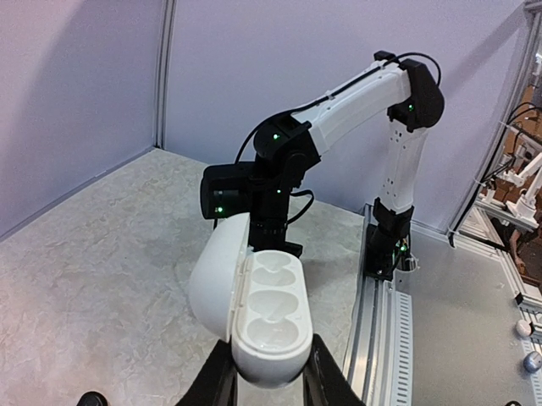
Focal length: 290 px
Out of the white charging case at (269, 321) and point (273, 190), closest to the camera is the white charging case at (269, 321).
distance from point (289, 274) to the white charging case at (269, 321) is roughly 2 centimetres
Relative to the camera, point (301, 260) sits at a depth of 59 centimetres.
Point (94, 257) appears at a camera distance of 48 centimetres.
In the depth comparison of point (89, 229) and point (289, 274), the closer one is point (289, 274).
The vector from point (273, 190) to point (94, 257) has a length of 38 centimetres.
Of point (281, 59) and point (276, 158), the camera is closer to point (276, 158).
The straight-line distance between point (276, 158) and point (301, 260) is 31 centimetres.
